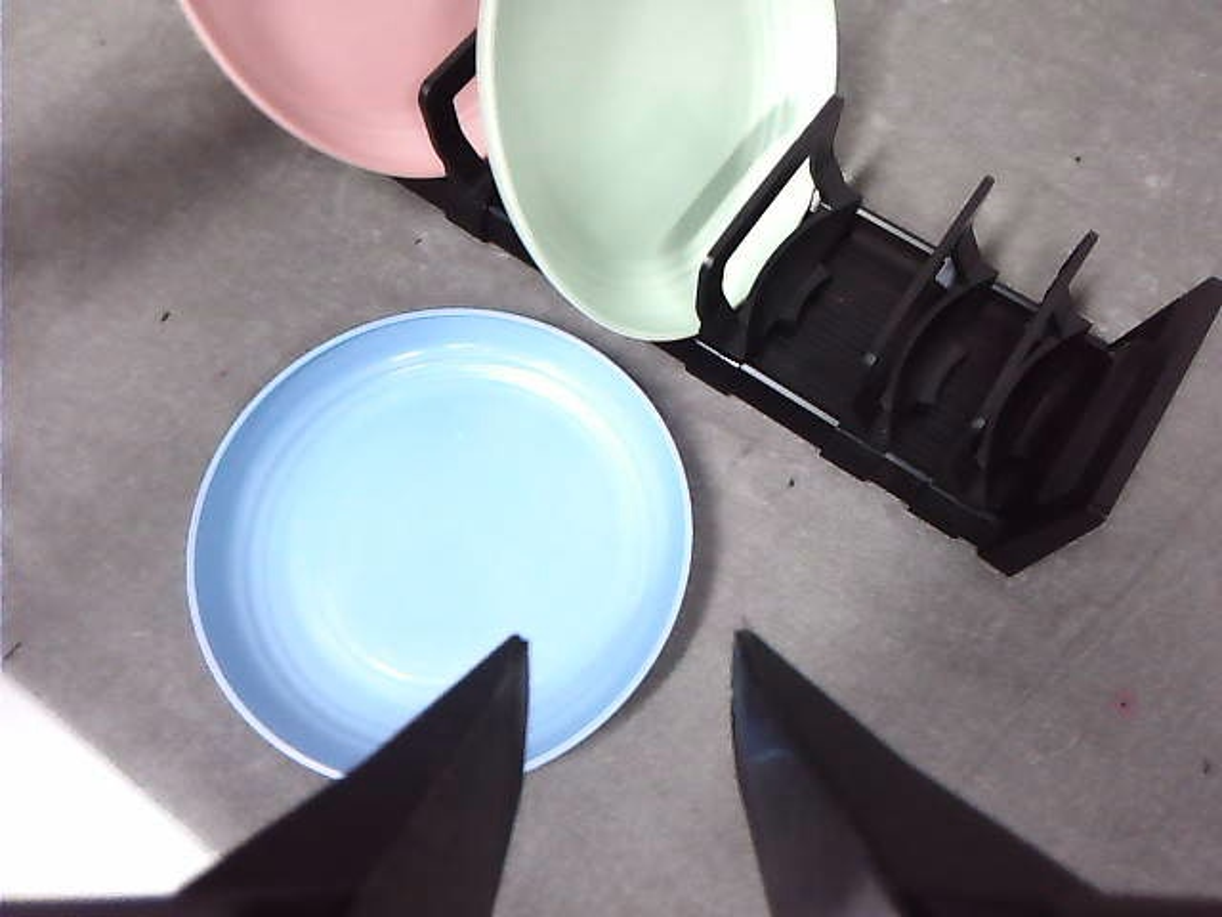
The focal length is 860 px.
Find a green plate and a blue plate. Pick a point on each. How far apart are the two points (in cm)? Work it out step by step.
Green plate: pixel (648, 155), depth ≈ 37.6 cm
Blue plate: pixel (440, 533), depth ≈ 37.1 cm
Offset in the image plane ≈ 18.8 cm
Depth offset = 37.6 - 37.1 = 0.5 cm
Total distance = √(offset in the image plane² + depth offset²) = √(18.8² + 0.5²) = 18.8 cm
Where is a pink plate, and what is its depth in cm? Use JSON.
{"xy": [354, 67], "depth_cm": 39.5}
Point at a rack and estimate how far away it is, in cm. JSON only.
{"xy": [953, 381], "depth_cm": 39.7}
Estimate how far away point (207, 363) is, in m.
0.405
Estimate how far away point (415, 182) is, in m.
0.432
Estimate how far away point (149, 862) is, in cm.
32.6
